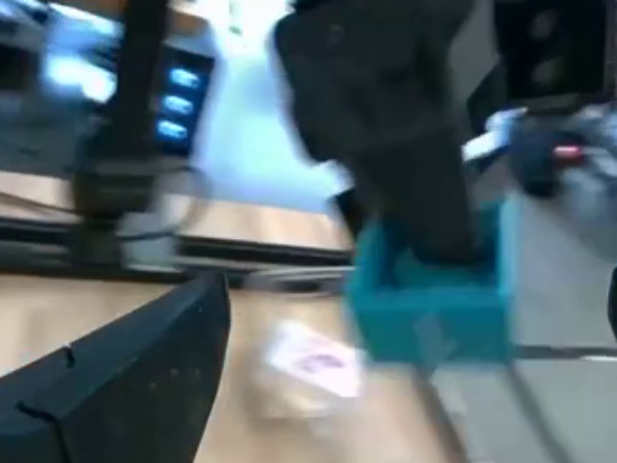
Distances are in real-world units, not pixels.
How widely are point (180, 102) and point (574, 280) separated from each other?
2234 millimetres

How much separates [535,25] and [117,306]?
56.8 cm

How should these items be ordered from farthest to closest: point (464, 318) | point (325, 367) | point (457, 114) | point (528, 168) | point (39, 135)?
point (528, 168), point (39, 135), point (325, 367), point (457, 114), point (464, 318)

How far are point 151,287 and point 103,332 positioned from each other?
626mm

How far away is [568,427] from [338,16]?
2320 mm

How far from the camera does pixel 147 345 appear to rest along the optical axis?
7.8 cm

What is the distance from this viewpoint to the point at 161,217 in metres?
0.727

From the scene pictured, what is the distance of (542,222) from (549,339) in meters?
1.203

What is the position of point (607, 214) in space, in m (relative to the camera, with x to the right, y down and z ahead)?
(1.953, -0.113, 3.496)

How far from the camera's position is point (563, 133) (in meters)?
3.529

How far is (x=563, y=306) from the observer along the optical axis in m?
2.754

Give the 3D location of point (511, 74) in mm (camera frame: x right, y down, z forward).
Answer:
(72, -56, 191)

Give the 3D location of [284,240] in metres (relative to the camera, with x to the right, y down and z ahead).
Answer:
(-0.032, 0.012, 0.835)

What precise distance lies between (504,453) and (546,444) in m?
0.206

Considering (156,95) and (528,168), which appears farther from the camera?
(528,168)

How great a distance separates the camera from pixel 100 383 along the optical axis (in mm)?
69

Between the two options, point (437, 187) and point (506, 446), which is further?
point (506, 446)

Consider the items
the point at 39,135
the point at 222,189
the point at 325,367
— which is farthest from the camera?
the point at 222,189

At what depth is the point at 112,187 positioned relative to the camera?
1.929ft

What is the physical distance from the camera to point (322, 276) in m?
0.785

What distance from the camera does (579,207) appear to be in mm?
3655

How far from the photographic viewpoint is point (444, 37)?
13.8cm

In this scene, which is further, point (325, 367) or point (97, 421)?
point (325, 367)
